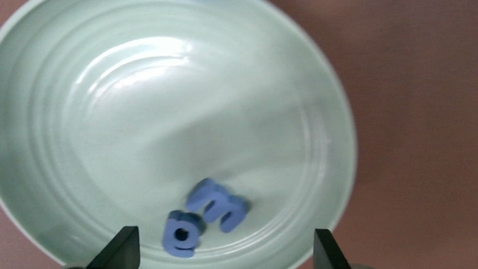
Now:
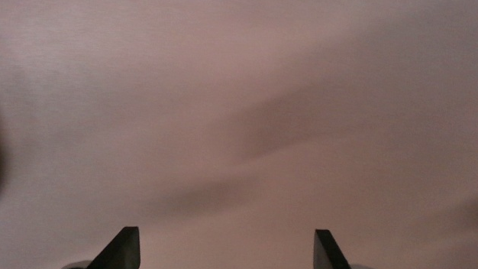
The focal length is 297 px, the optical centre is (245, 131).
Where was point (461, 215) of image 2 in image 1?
out of view
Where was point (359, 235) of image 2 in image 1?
out of view
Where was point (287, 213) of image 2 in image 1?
out of view
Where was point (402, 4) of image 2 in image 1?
out of view
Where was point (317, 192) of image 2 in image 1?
out of view
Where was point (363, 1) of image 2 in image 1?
out of view
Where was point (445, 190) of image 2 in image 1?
out of view
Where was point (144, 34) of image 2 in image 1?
out of view
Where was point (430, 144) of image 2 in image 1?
out of view
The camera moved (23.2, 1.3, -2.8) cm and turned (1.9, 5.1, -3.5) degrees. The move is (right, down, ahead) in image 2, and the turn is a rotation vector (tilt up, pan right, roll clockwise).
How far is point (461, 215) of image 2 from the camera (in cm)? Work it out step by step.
In image 1: out of view, so can't triangulate
Estimated depth ~ 27.0 cm
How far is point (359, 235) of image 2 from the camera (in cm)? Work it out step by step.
In image 1: out of view, so can't triangulate
Estimated depth ~ 27.1 cm
